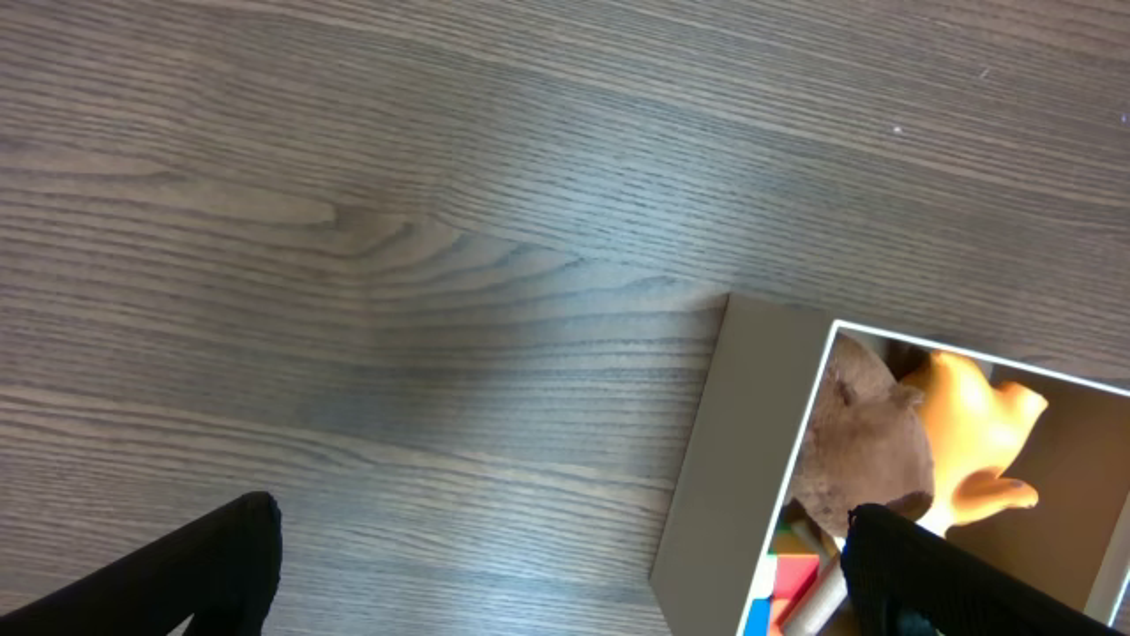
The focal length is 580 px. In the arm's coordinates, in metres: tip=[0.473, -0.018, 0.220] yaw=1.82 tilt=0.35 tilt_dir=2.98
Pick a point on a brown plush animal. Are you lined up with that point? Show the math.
Brown plush animal: at (866, 461)
Spot straight below the gripper: (505, 327)
Offset right in the picture ≈ 0.145 m
Offset up in the picture ≈ -0.043 m
Picture right, in the arm's axes = (cos(yaw), sin(yaw)) = (cos(1.82), sin(1.82)) = (-0.247, 0.969)
Picture up, in the arm's axes = (-sin(yaw), cos(yaw)) = (-0.969, -0.247)
Move = offset right × picture right + offset up × picture up = 0.145 × (-0.247, 0.969) + (-0.043) × (-0.969, -0.247) = (0.006, 0.151) m
Target = tip + move = (0.473, -0.018) + (0.006, 0.151) = (0.479, 0.133) m
Length of the move = √(0.006² + 0.151²) = 0.151 m
Lined up (within 0.02 m)? 0.151 ≥ 0.02, so no
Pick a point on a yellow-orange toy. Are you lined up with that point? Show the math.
Yellow-orange toy: at (979, 417)
Spot straight below the gripper: (505, 327)
Offset right in the picture ≈ 0.239 m
Offset up in the picture ≈ -0.039 m
Picture right, in the arm's axes = (cos(yaw), sin(yaw)) = (cos(1.82), sin(1.82)) = (-0.247, 0.969)
Picture up, in the arm's axes = (-sin(yaw), cos(yaw)) = (-0.969, -0.247)
Move = offset right × picture right + offset up × picture up = 0.239 × (-0.247, 0.969) + (-0.039) × (-0.969, -0.247) = (-0.021, 0.241) m
Target = tip + move = (0.473, -0.018) + (-0.021, 0.241) = (0.452, 0.223) m
Length of the move = √((-0.021)² + 0.241²) = 0.242 m
Lined up (within 0.02 m)? 0.242 ≥ 0.02, so no
